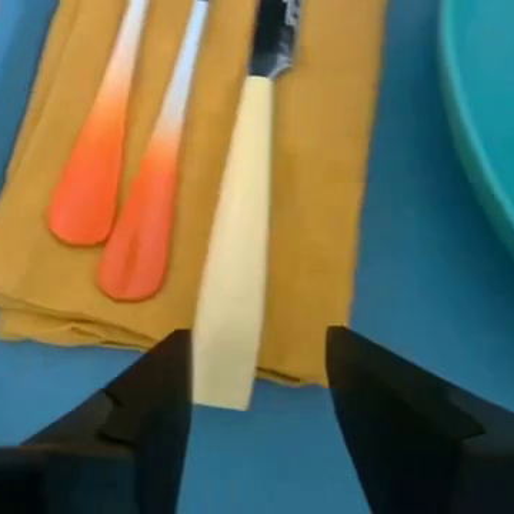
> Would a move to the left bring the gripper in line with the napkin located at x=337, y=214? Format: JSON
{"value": false}
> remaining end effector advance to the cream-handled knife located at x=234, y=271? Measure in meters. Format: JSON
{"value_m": 0.034}
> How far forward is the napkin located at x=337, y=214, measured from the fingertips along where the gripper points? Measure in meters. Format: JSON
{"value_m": 0.048}
